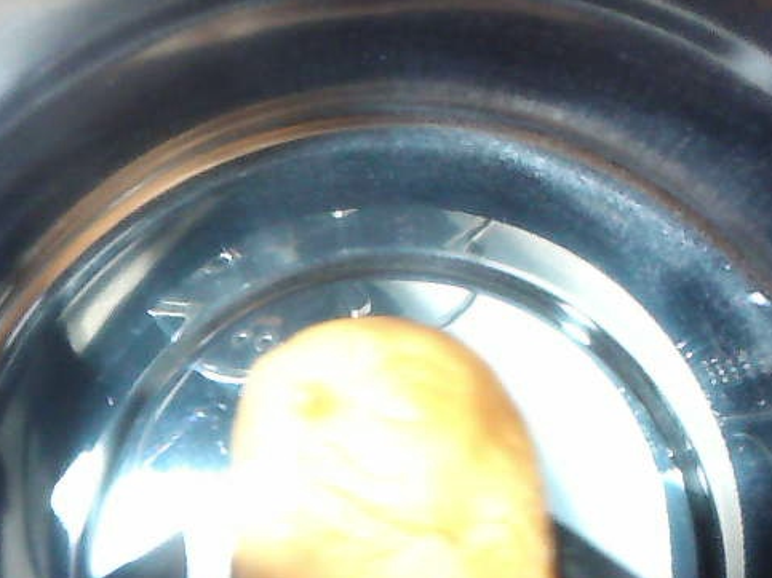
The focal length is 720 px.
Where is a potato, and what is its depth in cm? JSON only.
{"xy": [389, 532], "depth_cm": 9.3}
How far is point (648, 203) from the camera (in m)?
0.134
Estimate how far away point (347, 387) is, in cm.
10.3
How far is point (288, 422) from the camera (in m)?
0.103
